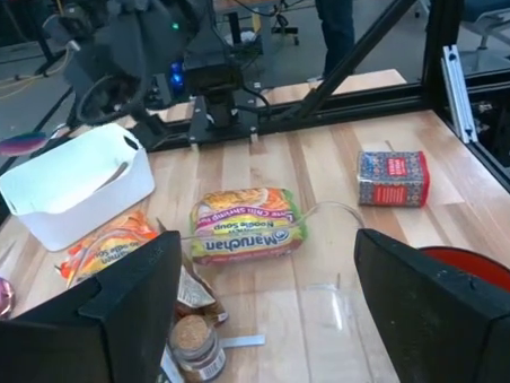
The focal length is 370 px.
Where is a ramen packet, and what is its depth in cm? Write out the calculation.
Pixel: (246, 226)
Edge pixels: (192, 231), (300, 216)
Span in pixels = √((300 - 192)² + (231 - 216)²) = 109 px
Real span ≈ 12.9 cm
Depth = focal length · real span / span in pixels = 370 · 12.9 / 109 = 43.8 cm
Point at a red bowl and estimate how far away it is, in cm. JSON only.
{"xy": [472, 262], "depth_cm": 31.2}
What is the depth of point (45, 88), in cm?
373.8
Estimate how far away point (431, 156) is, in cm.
52.9
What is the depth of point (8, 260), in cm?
51.0
